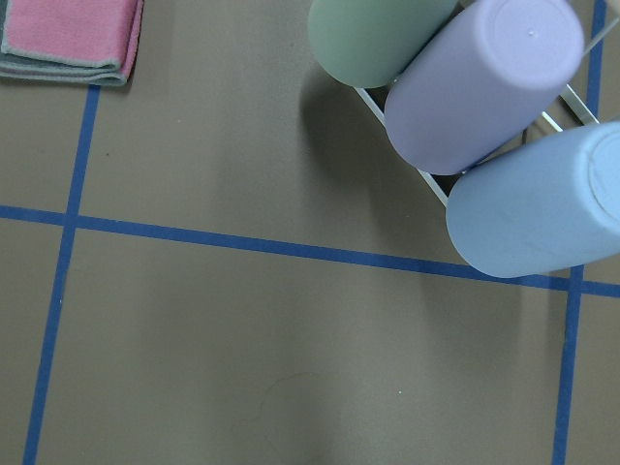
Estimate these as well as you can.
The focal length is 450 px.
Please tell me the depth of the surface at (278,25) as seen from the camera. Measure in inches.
14.8 in.

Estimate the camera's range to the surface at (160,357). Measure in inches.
14.2 in.

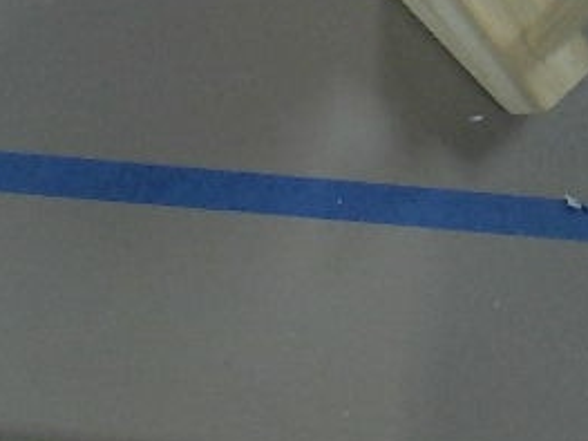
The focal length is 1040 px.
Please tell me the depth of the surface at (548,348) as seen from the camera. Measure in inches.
10.0 in.

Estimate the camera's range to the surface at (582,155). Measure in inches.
10.3 in.

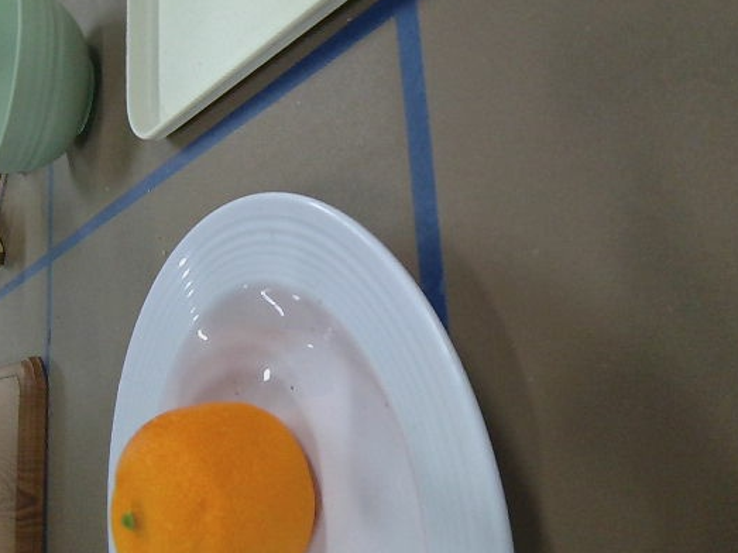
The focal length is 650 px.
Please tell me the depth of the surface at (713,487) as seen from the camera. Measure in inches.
5.5 in.

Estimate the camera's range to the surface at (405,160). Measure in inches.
8.7 in.

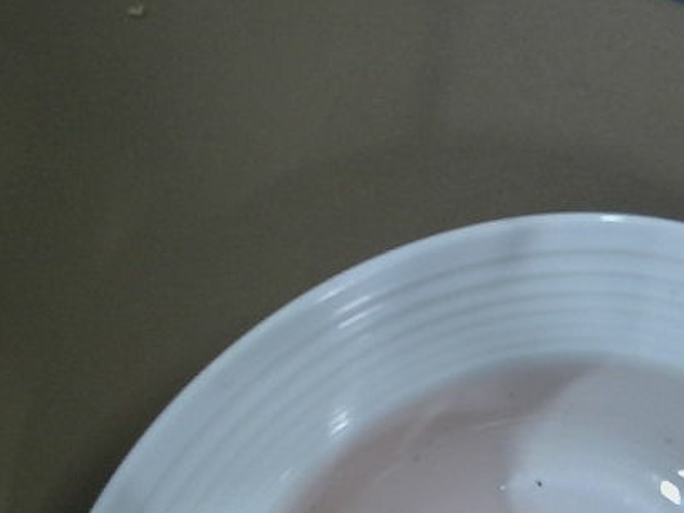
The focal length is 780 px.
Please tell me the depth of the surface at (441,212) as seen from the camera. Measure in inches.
7.2 in.

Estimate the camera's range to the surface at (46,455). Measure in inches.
6.9 in.

